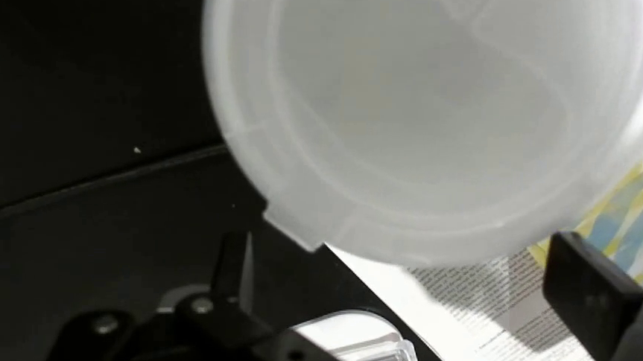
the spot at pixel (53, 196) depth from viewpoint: 0.349m.
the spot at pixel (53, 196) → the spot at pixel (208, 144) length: 0.109m.
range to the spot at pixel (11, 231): 0.358m.
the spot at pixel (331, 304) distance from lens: 0.386m.
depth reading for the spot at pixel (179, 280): 0.374m.
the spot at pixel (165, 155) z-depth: 0.344m.
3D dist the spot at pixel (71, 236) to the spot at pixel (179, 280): 0.077m.
